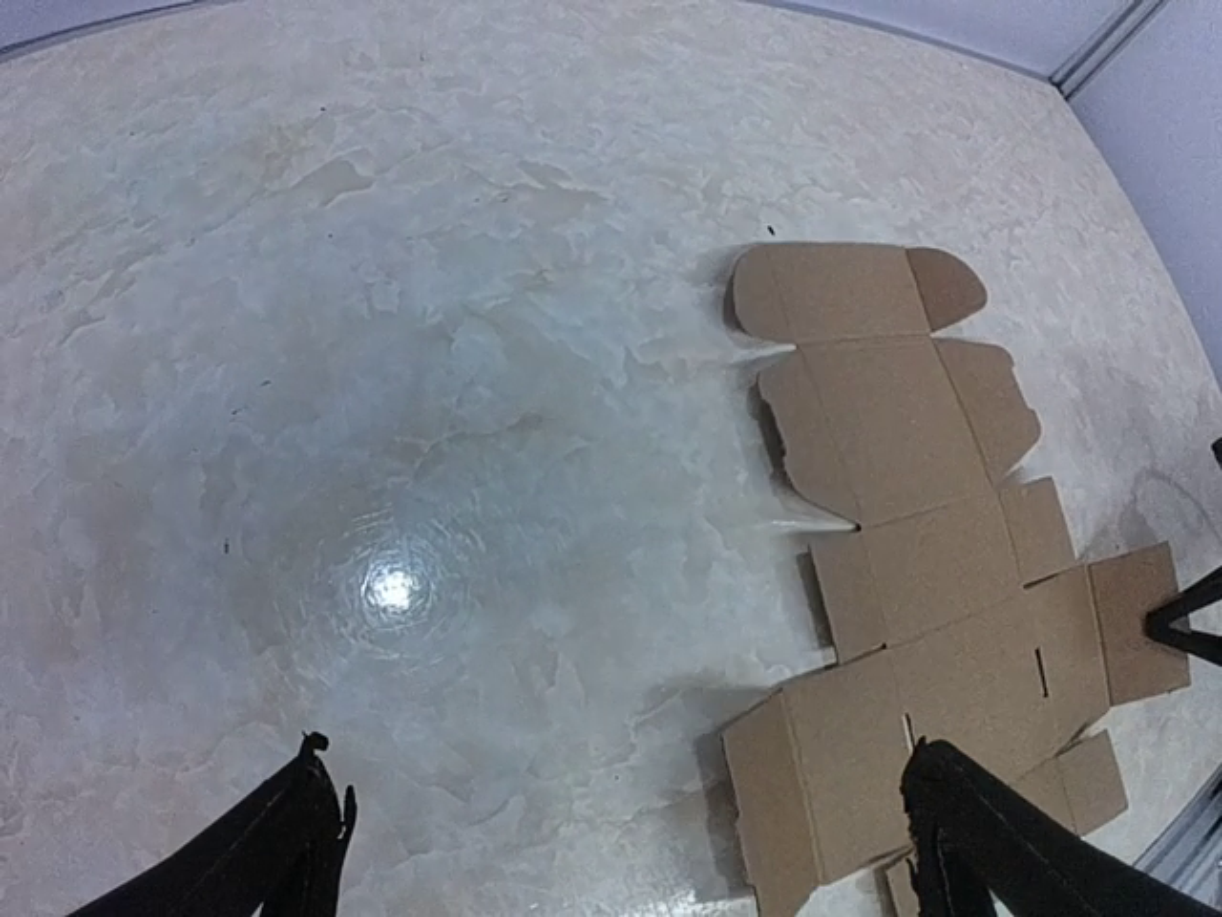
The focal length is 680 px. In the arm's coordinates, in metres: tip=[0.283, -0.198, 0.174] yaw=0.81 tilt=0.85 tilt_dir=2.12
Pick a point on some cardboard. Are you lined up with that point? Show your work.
Cardboard: pixel (986, 640)
Spot straight below the gripper: (501, 736)
Offset right in the picture ≈ 0.250 m
Offset up in the picture ≈ 0.029 m
Picture right, in the arm's axes = (cos(yaw), sin(yaw)) = (cos(0.81), sin(0.81)) = (0.689, 0.724)
Picture up, in the arm's axes = (-sin(yaw), cos(yaw)) = (-0.724, 0.689)
Move = offset right × picture right + offset up × picture up = 0.250 × (0.689, 0.724) + 0.029 × (-0.724, 0.689) = (0.151, 0.201) m
New position = tip + move = (0.283, -0.198) + (0.151, 0.201) = (0.434, 0.003) m
Length of the move = √(0.151² + 0.201²) = 0.251 m
Lined up (within 0.02 m)? 0.251 ≥ 0.02, so no
